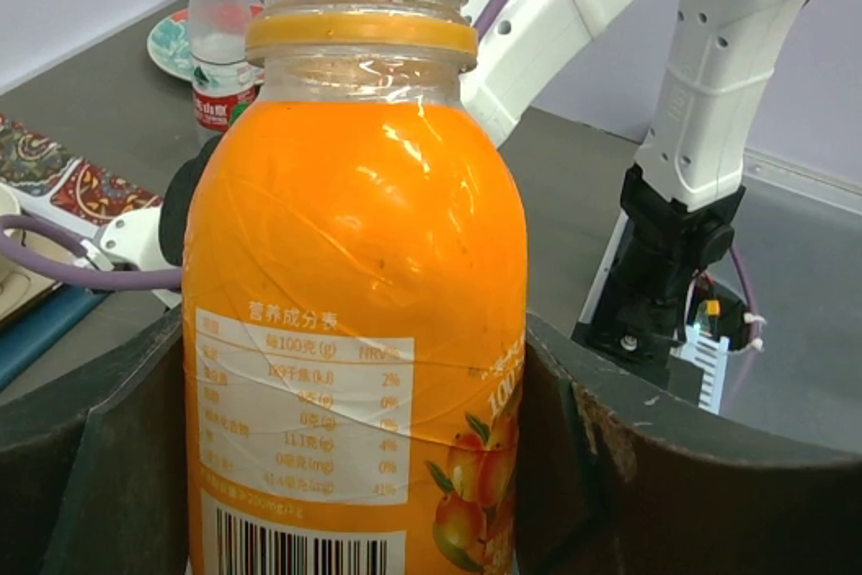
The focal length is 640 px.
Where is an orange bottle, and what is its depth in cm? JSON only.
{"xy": [356, 258], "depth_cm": 8.8}
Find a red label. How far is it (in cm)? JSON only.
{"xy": [214, 110], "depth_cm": 65.7}
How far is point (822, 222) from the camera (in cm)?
71.2
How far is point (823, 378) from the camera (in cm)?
55.8
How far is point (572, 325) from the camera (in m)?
0.585
